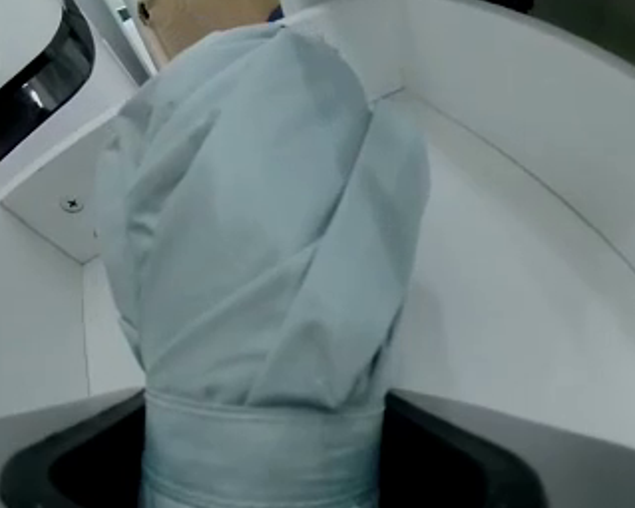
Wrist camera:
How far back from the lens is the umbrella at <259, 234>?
7.2 cm, roughly.
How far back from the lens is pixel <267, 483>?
7.0 cm, roughly.
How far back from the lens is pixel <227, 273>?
7.1 cm, roughly.
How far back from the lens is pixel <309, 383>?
7.2 cm, roughly.
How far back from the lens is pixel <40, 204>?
13.8 cm, roughly.
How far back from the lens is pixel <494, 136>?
16.8 cm, roughly.
